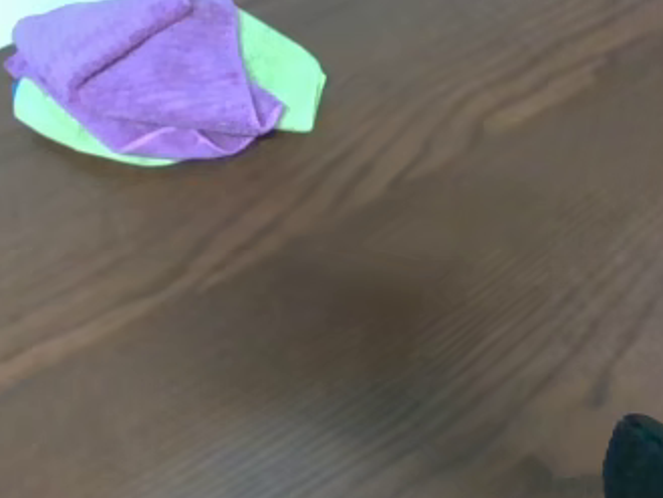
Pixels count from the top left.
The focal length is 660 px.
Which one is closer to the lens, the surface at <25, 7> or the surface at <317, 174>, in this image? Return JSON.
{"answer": "surface at <317, 174>"}
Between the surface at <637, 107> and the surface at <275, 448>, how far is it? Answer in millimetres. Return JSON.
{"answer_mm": 337}
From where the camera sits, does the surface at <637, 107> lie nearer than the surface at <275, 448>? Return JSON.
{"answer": false}
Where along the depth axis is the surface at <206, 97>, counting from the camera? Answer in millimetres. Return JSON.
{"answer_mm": 436}
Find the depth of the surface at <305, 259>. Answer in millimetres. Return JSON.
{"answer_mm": 414}
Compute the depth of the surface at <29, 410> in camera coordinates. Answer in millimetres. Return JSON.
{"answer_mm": 368}
